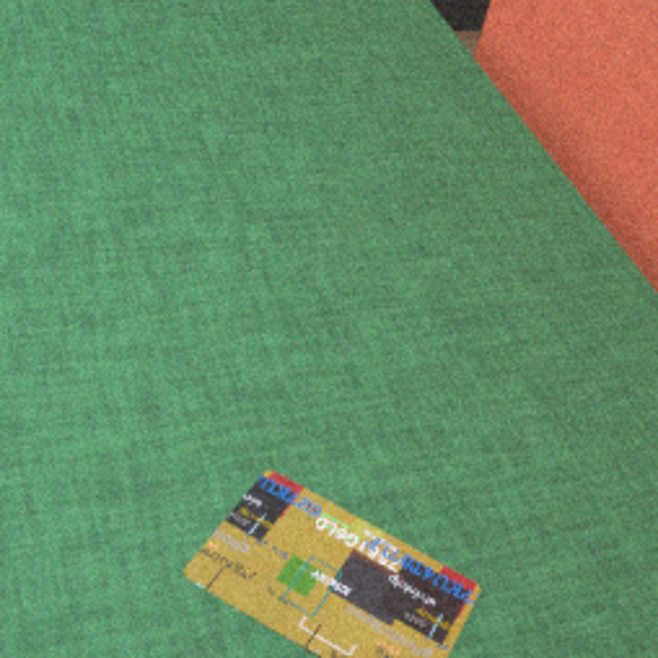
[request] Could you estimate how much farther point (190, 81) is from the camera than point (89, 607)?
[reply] 9.2 inches
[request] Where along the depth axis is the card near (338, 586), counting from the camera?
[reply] 12.2 inches
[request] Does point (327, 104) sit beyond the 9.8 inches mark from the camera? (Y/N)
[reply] Y
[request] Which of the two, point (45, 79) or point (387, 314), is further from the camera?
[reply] Point (45, 79)
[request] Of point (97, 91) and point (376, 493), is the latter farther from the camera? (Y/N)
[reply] N
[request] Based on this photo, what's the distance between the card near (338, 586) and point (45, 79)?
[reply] 12.6 inches
